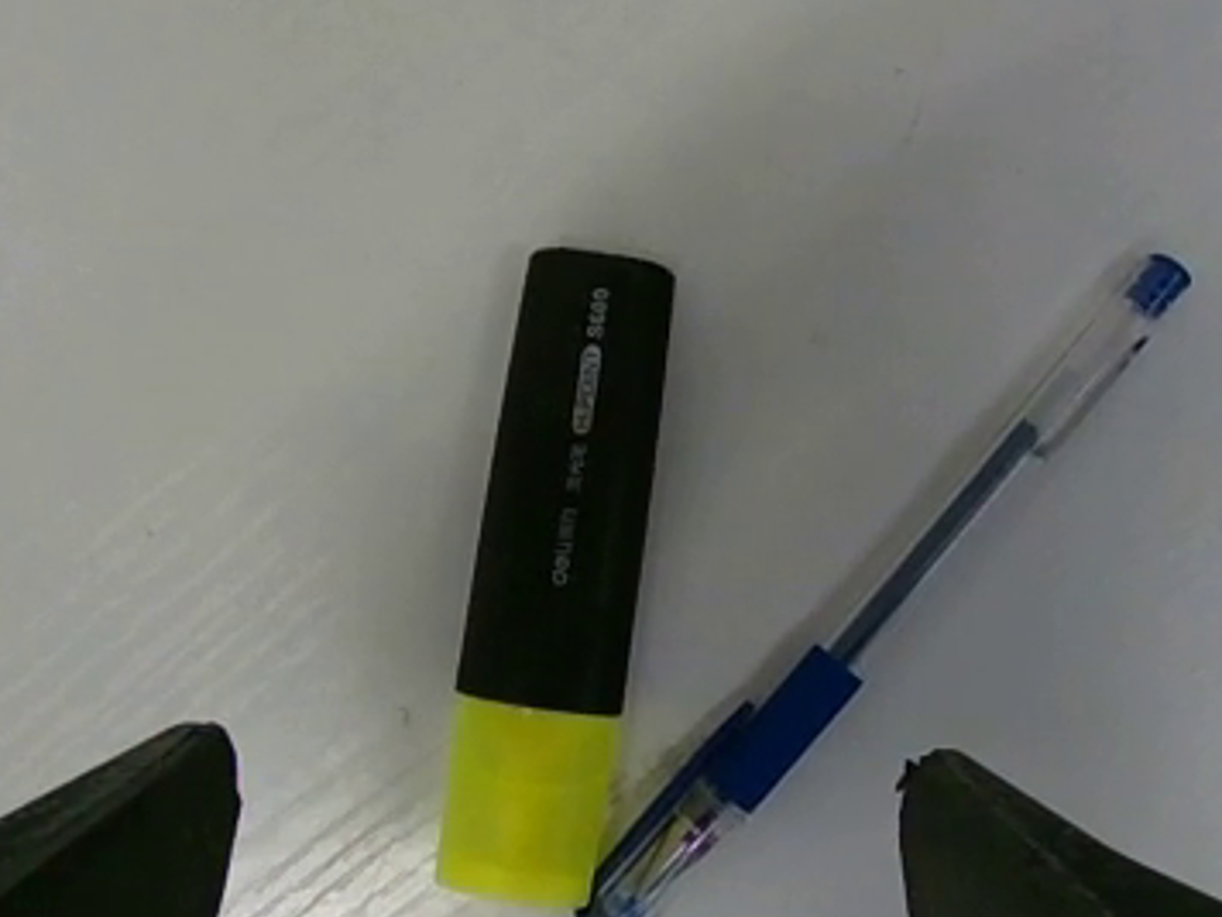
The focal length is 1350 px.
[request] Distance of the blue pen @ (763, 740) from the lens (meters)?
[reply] about 0.223 m
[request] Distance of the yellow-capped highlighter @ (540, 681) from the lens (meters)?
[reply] about 0.214 m
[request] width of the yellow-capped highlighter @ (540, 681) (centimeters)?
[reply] about 2.6 cm
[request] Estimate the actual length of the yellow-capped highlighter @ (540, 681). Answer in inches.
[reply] about 4.1 in
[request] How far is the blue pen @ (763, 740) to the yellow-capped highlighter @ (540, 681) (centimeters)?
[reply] about 3.9 cm
